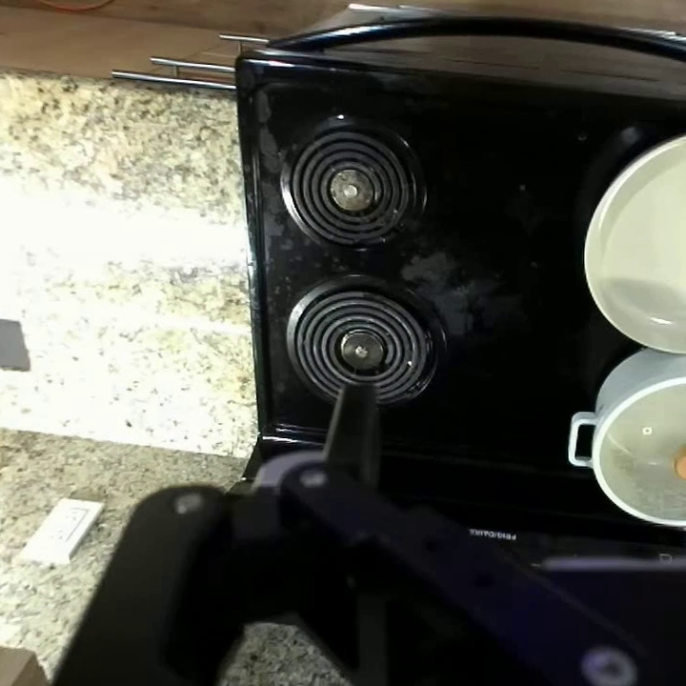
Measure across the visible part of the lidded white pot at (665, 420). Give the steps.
Physical span ≈ 23.9 cm
Opposite edges: (669, 353), (669, 526)
Span in pixels = 526 - 353 = 173 px
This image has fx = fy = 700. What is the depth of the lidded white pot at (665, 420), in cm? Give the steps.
Distance = focal length · physical span / span in pixels = 700 · 23.9 / 173 = 96.7 cm
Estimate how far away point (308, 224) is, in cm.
91.0
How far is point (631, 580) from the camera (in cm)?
9.5
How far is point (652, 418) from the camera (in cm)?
89.6
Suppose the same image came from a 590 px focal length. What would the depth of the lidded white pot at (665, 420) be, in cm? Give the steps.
Distance = focal length · physical span / span in pixels = 590 · 23.9 / 173 = 81.5 cm
